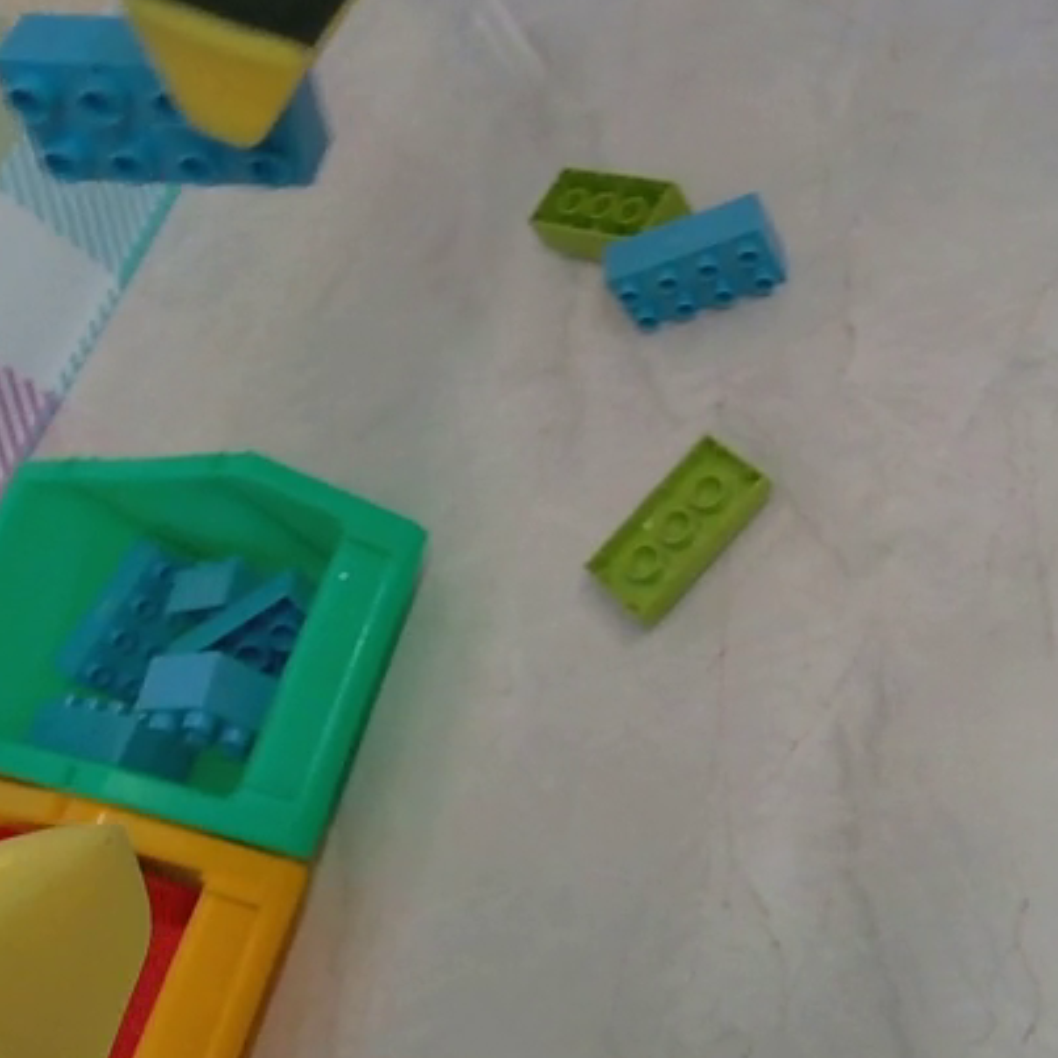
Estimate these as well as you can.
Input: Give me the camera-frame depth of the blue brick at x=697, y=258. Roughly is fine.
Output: About 15 inches
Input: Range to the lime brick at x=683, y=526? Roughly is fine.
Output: About 14 inches
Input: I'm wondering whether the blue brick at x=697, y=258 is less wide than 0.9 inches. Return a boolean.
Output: False
